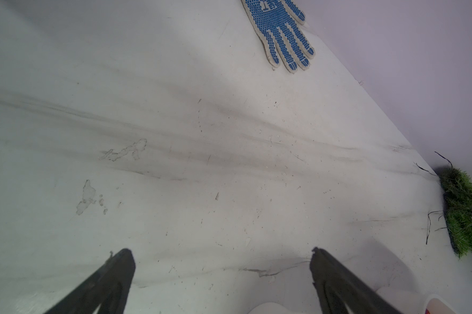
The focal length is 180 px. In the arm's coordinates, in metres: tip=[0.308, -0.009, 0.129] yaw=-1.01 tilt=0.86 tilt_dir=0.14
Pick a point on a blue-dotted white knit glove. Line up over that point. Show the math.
Blue-dotted white knit glove: pixel (276, 29)
Going straight down, the gripper lands at: (180, 237)
Error right in the image ≈ 0.146 m
Error up in the image ≈ 0.323 m
Image right, in the arm's axes = (cos(yaw), sin(yaw)) = (cos(-1.01), sin(-1.01)) = (0.532, -0.847)
Image up, in the arm's axes = (-sin(yaw), cos(yaw)) = (0.847, 0.532)
Move = error right × image right + error up × image up = 0.146 × (0.532, -0.847) + 0.323 × (0.847, 0.532) = (0.351, 0.048) m
New position = tip + move = (0.308, -0.009) + (0.351, 0.048) = (0.659, 0.039) m
Length of the move = √(0.351² + 0.048²) = 0.354 m
Lined up already (within 0.02 m)? 0.354 ≥ 0.02, so no
